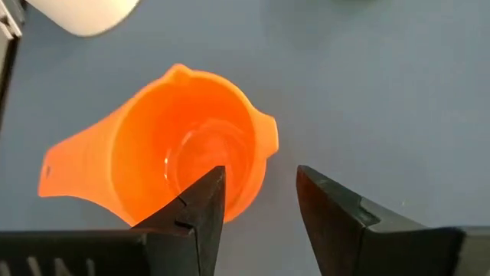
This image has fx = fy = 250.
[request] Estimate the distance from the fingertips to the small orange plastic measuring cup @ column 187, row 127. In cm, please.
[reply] 6
